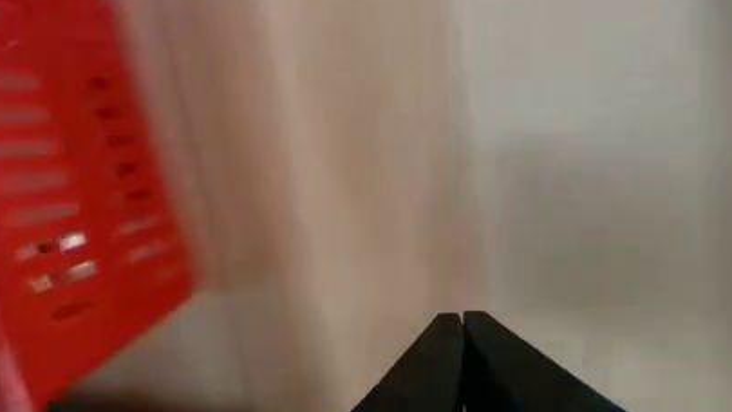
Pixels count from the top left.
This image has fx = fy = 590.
Input: Tell me the distance from the viewpoint to the spot at pixel [84, 24].
Output: 15.0 centimeters.
Input: Tell me the distance from the viewpoint to the spot at pixel [158, 55].
Output: 15.2 centimeters.
Input: What's the range from the camera to the spot at pixel [564, 293]?
Output: 10.5 centimeters.
Input: From where this photo was taken, how far away is the spot at pixel [467, 47]?
Output: 10.7 centimeters.
